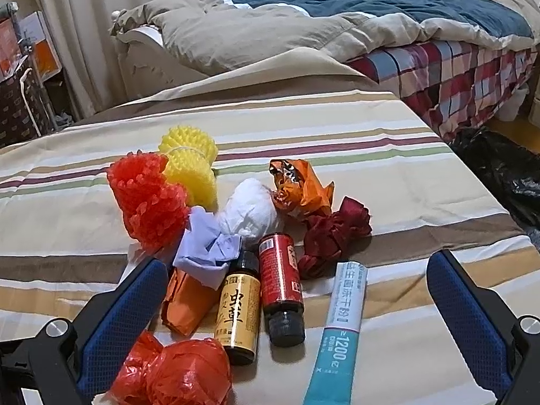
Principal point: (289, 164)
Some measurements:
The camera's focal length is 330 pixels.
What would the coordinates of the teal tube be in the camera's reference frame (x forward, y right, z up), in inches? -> (6.2, 0.9, -3.7)
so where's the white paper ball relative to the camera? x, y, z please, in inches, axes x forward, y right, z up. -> (8.4, -1.2, -1.2)
